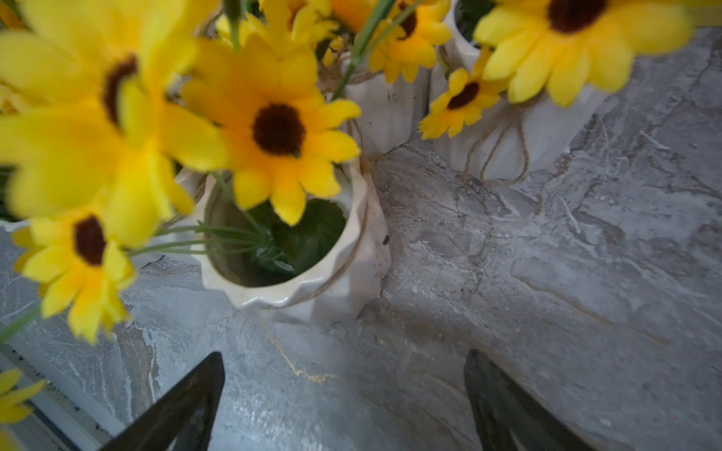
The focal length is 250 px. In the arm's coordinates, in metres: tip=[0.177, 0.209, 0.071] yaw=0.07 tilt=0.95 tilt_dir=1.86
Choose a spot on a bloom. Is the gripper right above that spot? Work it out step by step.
Bloom: at (472, 94)
Spot straight below the gripper: (378, 362)
Error right in the picture ≈ 0.060 m
Error up in the picture ≈ 0.098 m
Picture right, in the arm's axes = (cos(yaw), sin(yaw)) = (cos(0.07), sin(0.07)) = (0.998, 0.070)
Picture up, in the arm's axes = (-sin(yaw), cos(yaw)) = (-0.070, 0.998)
Move = error right · picture right + error up · picture up = 0.060 · (0.998, 0.070) + 0.098 · (-0.070, 0.998) = (0.053, 0.102) m
Goal = tip + move = (0.177, 0.209) + (0.053, 0.102) = (0.230, 0.311) m
Length of the move = √(0.053² + 0.102²) = 0.115 m
Lined up (within 0.02 m)? 0.115 ≥ 0.02, so no
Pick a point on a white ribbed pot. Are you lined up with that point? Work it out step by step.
White ribbed pot: at (324, 296)
Spot straight below the gripper: (378, 362)
Error right in the picture ≈ -0.009 m
Error up in the picture ≈ 0.024 m
Picture right, in the arm's axes = (cos(yaw), sin(yaw)) = (cos(0.07), sin(0.07)) = (0.998, 0.070)
Picture up, in the arm's axes = (-sin(yaw), cos(yaw)) = (-0.070, 0.998)
Move = error right · picture right + error up · picture up = -0.009 · (0.998, 0.070) + 0.024 · (-0.070, 0.998) = (-0.011, 0.023) m
Goal = tip + move = (0.177, 0.209) + (-0.011, 0.023) = (0.166, 0.232) m
Length of the move = √((-0.011)² + 0.023²) = 0.025 m
Lined up (within 0.02 m)? 0.025 ≥ 0.02, so no
